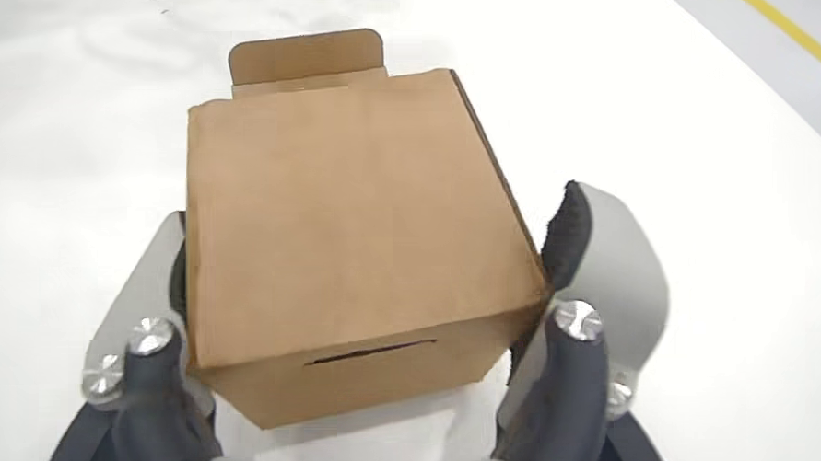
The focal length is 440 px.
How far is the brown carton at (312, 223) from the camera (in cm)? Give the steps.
True size ≈ 7.8 cm
Edge pixels: (188, 250), (505, 183)
Size in the image = √((505 − 188)² + (250 − 183)²) = 324 px
Depth = focal length × true size ÷ size in the image = 440 × 7.8 ÷ 324 = 10.6 cm
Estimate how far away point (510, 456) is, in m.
0.07
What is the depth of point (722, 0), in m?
1.69
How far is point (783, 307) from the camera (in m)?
0.18
